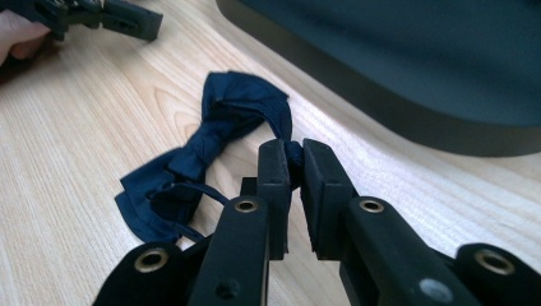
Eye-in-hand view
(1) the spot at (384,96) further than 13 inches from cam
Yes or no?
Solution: No
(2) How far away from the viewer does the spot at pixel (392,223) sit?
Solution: The distance from the camera to the spot at pixel (392,223) is 2.5 inches.
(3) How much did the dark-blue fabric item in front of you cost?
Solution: I can't tell its price.
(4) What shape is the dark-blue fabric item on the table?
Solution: It is shaped like a bow.
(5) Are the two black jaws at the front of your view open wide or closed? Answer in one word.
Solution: Closed
